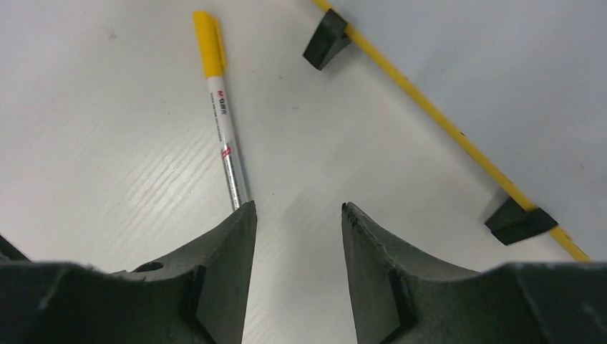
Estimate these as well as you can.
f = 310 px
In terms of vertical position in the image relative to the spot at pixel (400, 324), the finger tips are further up.
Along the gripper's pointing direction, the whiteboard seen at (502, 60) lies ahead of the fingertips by 4.7 cm.
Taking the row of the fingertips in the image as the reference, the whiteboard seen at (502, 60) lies above it.
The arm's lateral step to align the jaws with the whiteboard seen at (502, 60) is 9.3 cm right.
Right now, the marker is 13.0 cm from the gripper tips.
